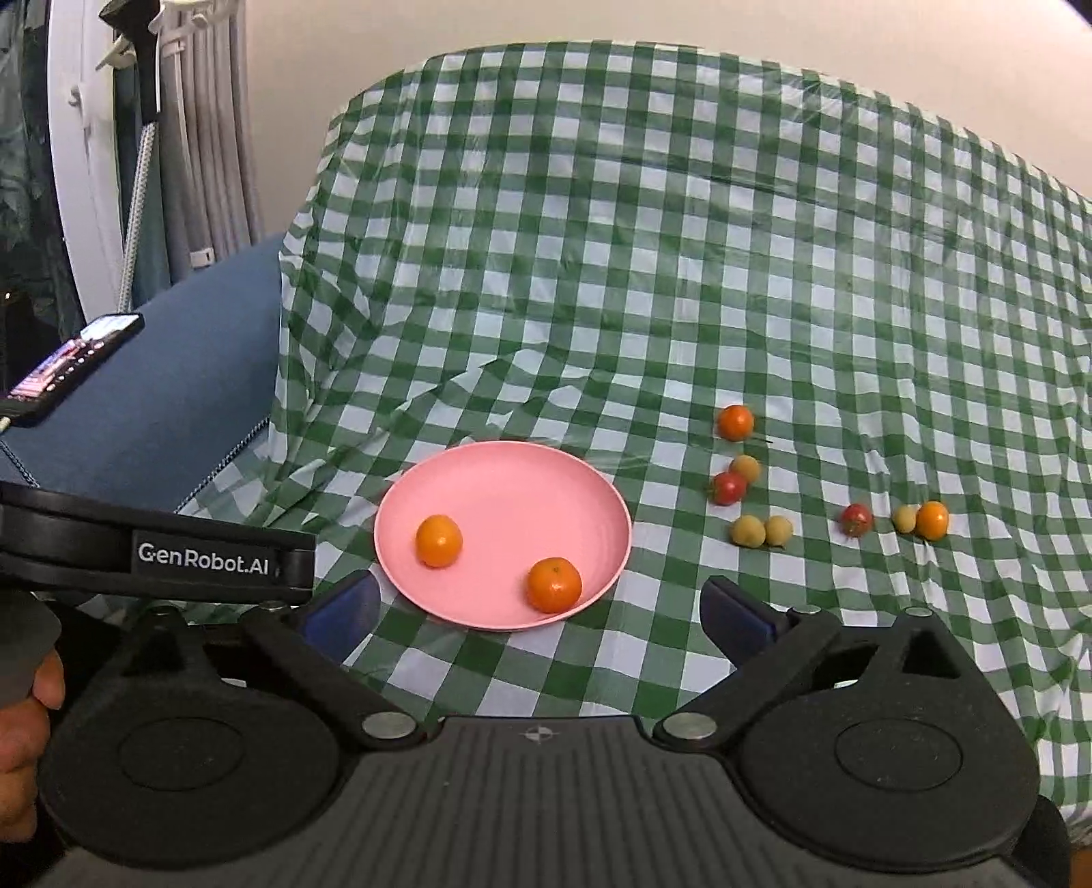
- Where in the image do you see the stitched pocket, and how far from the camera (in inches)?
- I'd need a view that shows the stitched pocket, and this one doesn't.
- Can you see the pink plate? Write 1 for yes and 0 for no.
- 1
